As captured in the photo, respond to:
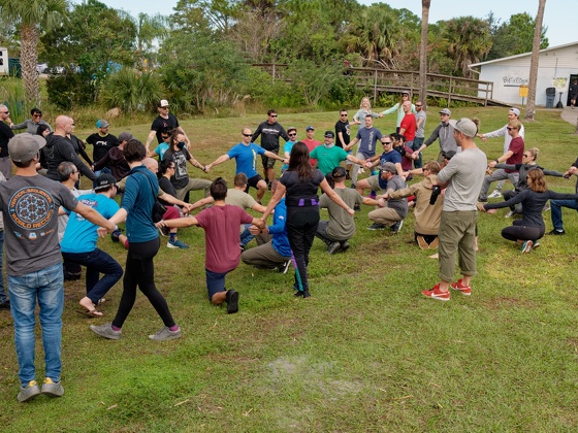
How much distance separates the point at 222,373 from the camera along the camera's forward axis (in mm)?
4992

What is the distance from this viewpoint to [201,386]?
479 centimetres

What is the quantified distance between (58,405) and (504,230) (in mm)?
6234

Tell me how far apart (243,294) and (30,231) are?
3.01 meters

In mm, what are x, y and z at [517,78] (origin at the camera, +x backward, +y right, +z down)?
(-38012, 14428, -8693)

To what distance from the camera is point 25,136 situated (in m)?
4.41

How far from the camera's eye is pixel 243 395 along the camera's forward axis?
15.3 feet

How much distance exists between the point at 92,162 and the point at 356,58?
31.2 m

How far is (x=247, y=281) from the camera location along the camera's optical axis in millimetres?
7427

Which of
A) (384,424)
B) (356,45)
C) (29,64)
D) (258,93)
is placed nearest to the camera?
(384,424)

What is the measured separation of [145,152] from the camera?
5.46 meters

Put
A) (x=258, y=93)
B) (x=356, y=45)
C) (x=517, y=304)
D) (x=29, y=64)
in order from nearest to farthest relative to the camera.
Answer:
(x=517, y=304) < (x=29, y=64) < (x=258, y=93) < (x=356, y=45)

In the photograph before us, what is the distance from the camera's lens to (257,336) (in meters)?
5.72

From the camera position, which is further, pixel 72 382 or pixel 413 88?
pixel 413 88

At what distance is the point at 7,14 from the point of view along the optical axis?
19.8 metres

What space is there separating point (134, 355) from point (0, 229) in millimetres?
2011

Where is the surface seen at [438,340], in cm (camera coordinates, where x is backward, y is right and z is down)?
(-551, 136, 113)

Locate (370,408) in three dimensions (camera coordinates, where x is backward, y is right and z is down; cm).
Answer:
(-447, 60, 141)

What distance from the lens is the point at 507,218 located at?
10.2 m

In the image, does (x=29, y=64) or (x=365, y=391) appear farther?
(x=29, y=64)

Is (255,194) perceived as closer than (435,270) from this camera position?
No

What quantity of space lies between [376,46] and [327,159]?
3420 cm

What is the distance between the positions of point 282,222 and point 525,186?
423 cm
